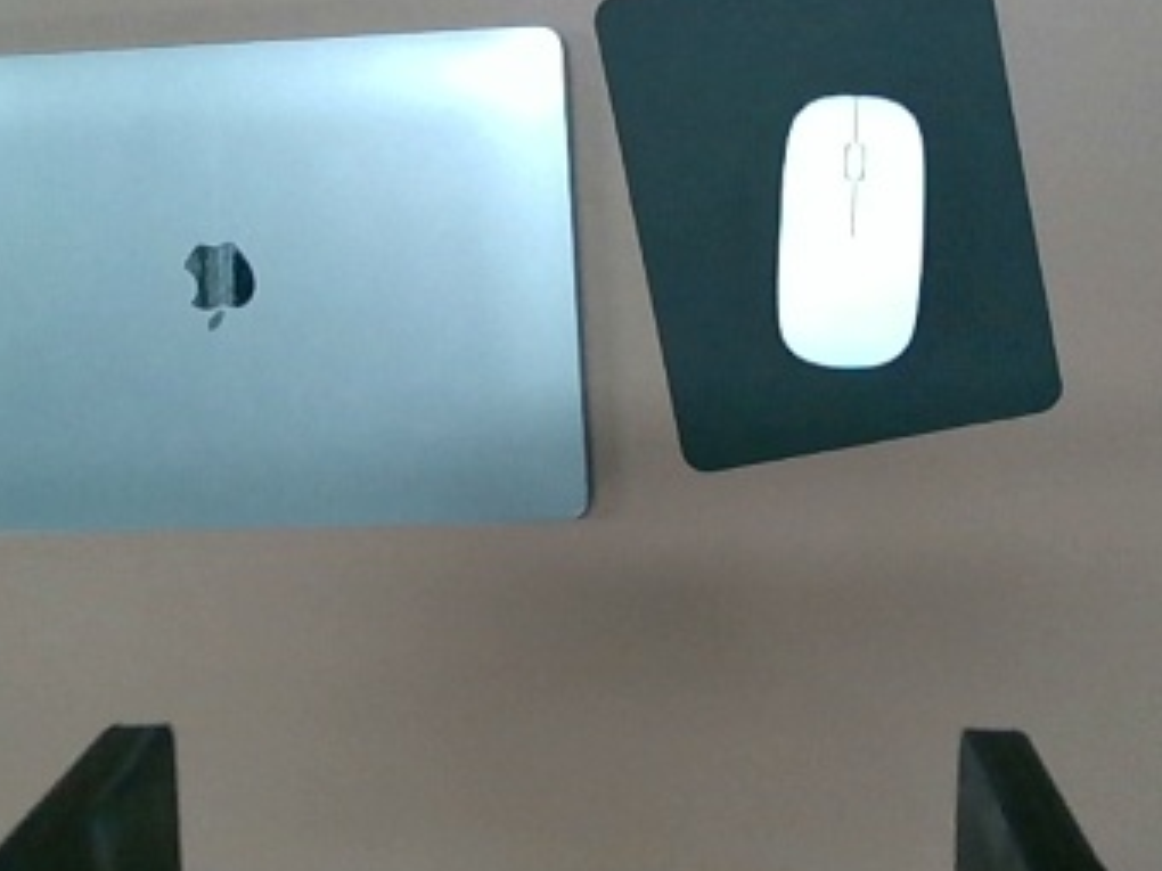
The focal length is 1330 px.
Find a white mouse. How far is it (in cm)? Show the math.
Position in the image: (852, 186)
Opposite edges: (845, 368), (857, 98)
Size in the image = √((857 − 845)² + (368 − 98)²) = 270 px
Real size ≈ 11.3 cm
Depth = focal length × real size / size in the image = 1330 × 11.3 / 270 = 55.7 cm
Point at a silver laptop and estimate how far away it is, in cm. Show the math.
Position in the image: (251, 281)
Opposite edges: (219, 44), (246, 525)
Size in the image = √((246 − 219)² + (525 − 44)²) = 482 px
Real size ≈ 21.0 cm
Depth = focal length × real size / size in the image = 1330 × 21.0 / 482 = 57.9 cm
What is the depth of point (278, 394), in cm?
57.5
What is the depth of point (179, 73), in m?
0.562
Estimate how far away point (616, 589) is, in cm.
58.4
